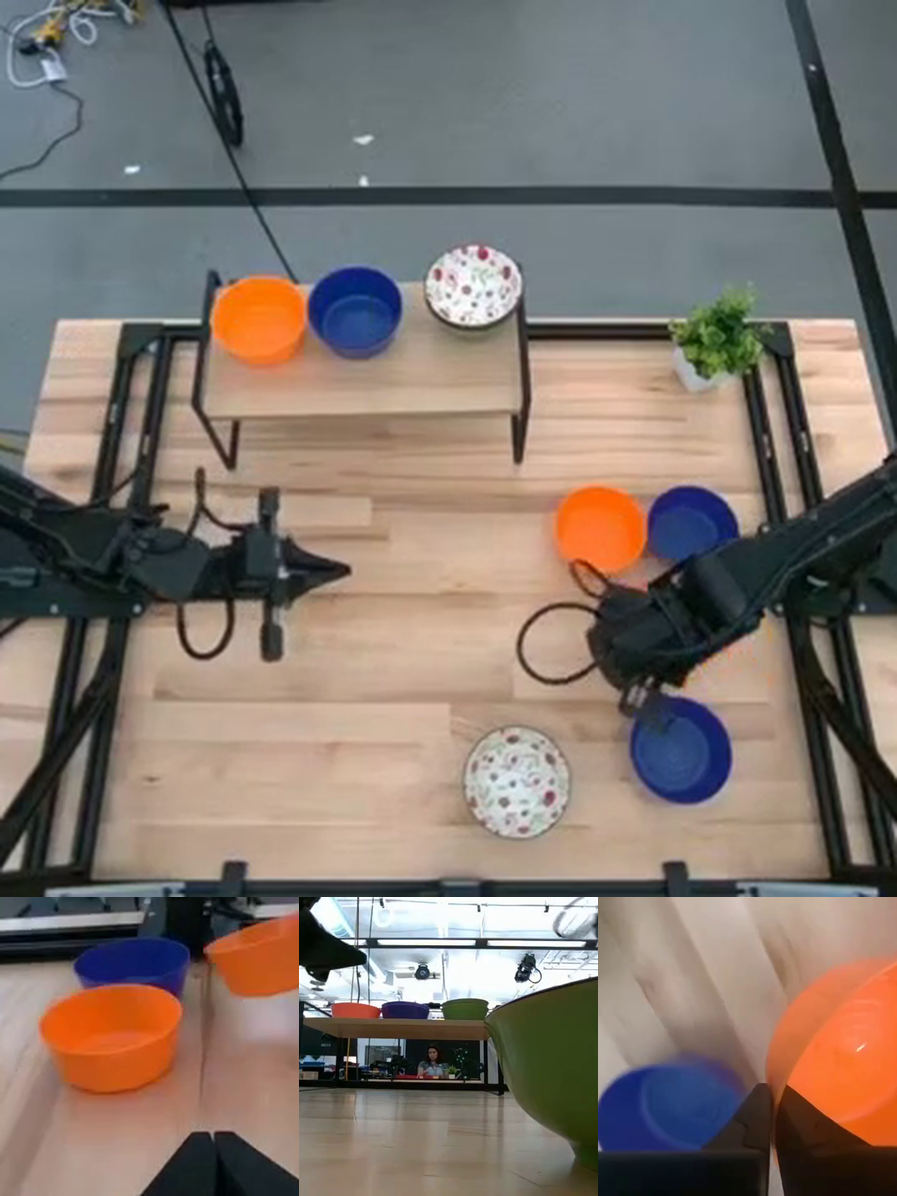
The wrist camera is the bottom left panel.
Question: Tell me if the point at x=116, y=962 is beyond 100 cm from the camera. Write 1 for yes and 0 for no.
Answer: 0

Question: Can you tell how far the table at x=271, y=1112 is from the camera in centimeters?
Answer: About 39.4 cm.

Question: camera to the point at x=233, y=1150 distance pls
Give it in centimeters.
Answer: About 9.3 cm.

Question: Say the depth of the point at x=56, y=1044. Give it in centimeters.
Answer: About 45.9 cm.

